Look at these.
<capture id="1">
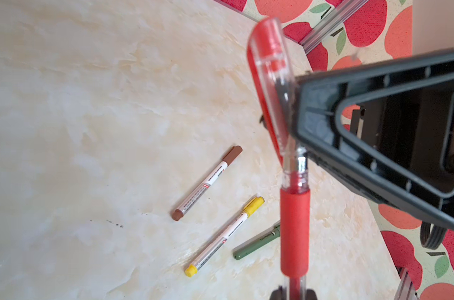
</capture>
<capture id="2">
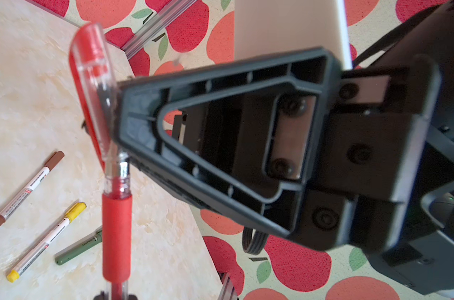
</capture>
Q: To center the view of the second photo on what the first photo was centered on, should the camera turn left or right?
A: left
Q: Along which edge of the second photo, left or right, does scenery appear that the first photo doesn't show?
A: right
